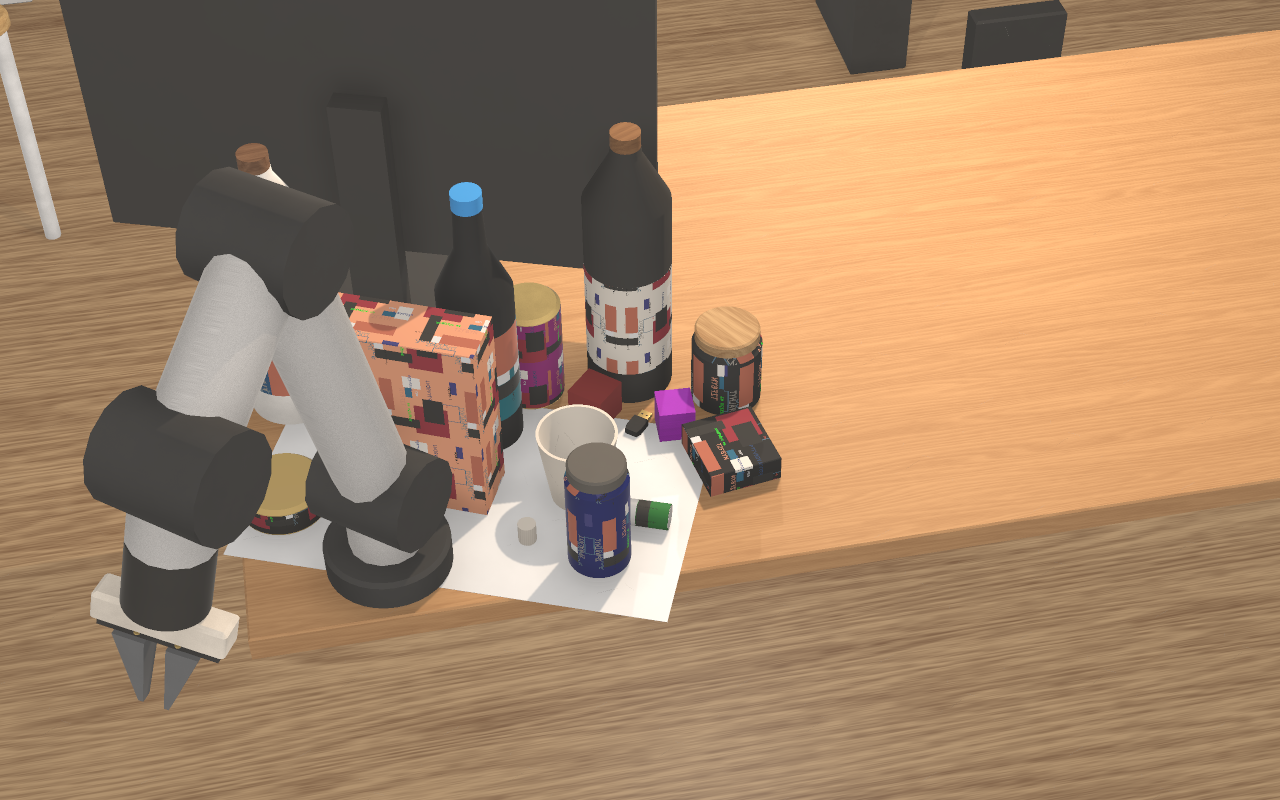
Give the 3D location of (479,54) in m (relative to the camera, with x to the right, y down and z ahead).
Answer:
(-0.155, -0.333, 1.924)

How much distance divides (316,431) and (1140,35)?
9.152 ft

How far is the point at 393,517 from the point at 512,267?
517 millimetres

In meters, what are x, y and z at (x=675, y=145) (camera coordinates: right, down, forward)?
(0.042, -0.304, 2.382)

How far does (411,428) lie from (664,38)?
2.317m

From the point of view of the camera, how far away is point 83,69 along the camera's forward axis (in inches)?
79.41

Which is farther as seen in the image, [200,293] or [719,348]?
[719,348]

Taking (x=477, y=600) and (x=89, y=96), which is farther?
(x=89, y=96)

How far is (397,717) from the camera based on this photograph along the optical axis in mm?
2820

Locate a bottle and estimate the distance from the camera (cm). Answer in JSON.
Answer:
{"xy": [628, 268], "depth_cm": 193.6}

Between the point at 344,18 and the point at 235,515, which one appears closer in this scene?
the point at 235,515

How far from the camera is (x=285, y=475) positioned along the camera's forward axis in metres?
1.940

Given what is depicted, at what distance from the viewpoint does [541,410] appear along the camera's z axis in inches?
80.82

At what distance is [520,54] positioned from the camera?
6.285 feet

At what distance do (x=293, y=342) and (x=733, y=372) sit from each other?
1.823ft

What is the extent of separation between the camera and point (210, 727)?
2.810 meters

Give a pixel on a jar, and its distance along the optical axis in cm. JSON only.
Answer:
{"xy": [597, 510], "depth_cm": 181.4}

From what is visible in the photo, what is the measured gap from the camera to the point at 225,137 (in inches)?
80.59

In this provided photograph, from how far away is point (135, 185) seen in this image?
6.931ft
